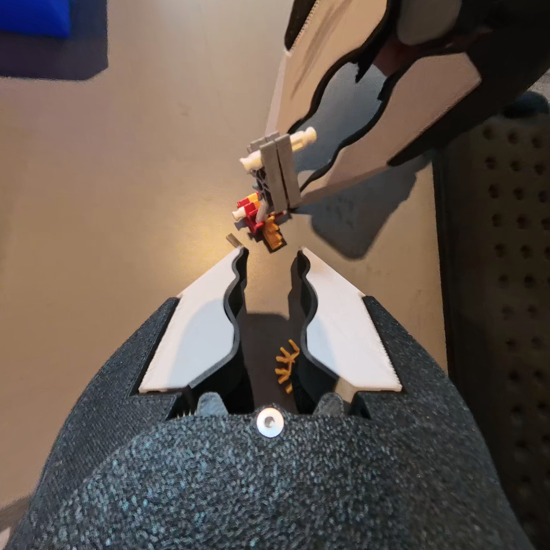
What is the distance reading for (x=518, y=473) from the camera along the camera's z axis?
150 mm

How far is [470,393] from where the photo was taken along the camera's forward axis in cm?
16.0

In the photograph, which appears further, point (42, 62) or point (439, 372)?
point (42, 62)

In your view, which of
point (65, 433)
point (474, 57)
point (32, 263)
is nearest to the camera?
point (65, 433)

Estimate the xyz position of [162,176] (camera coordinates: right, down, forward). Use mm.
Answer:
(-74, -64, 151)

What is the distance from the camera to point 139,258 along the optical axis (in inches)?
5.69

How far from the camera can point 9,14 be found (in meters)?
0.131

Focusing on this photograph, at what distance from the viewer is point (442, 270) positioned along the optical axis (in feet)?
0.579

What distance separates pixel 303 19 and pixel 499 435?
0.255 metres

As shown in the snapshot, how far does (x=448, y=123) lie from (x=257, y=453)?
0.137m

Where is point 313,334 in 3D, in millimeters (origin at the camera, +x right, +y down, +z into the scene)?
(13, 20, 77)

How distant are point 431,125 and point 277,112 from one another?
71 millimetres

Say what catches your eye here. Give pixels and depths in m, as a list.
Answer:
- tan table (119,208): 0.145 m

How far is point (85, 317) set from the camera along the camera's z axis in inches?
5.40

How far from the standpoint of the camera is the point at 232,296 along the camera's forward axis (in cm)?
9.8

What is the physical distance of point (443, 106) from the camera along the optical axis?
9.6 cm

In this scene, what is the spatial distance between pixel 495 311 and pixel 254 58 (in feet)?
0.805

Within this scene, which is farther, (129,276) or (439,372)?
(129,276)
